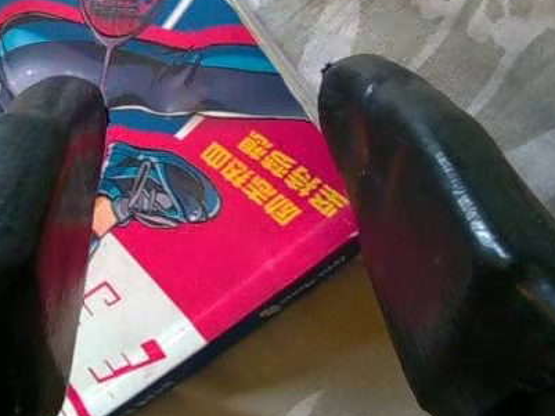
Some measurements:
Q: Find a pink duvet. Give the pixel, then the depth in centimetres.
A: I can't see the pink duvet here.
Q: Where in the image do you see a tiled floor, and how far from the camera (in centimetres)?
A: I can't tell, because I don't see any tiled floor.
